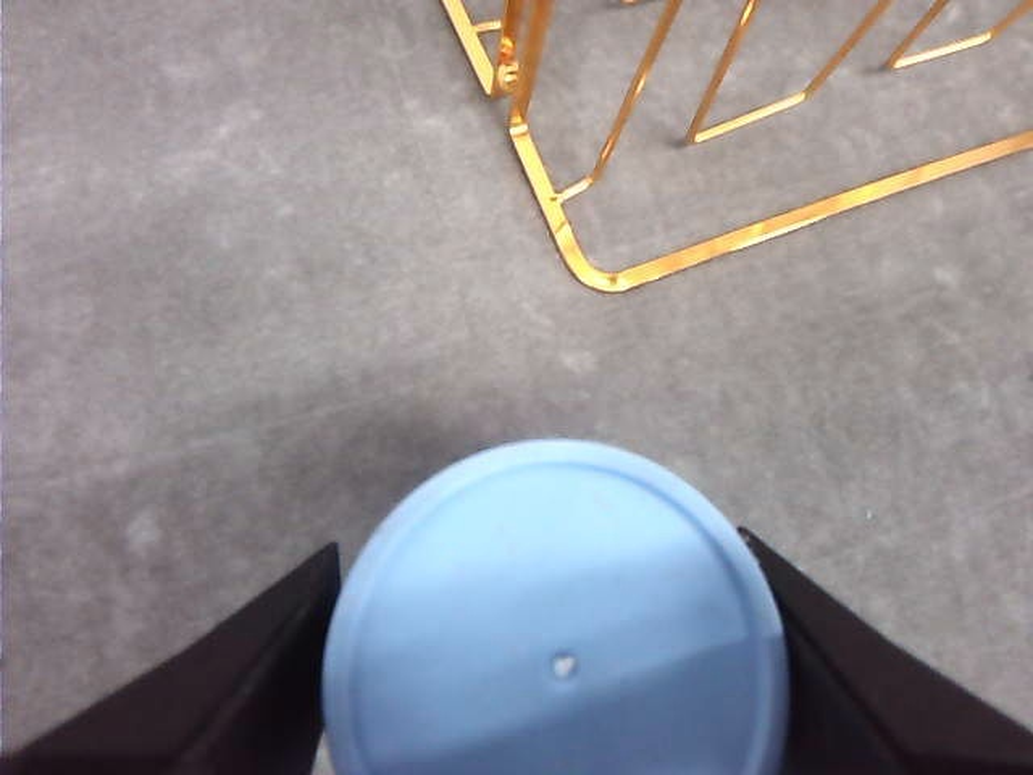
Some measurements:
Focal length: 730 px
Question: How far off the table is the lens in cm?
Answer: approximately 20.4cm

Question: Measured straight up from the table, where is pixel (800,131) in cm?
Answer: approximately 0.0cm

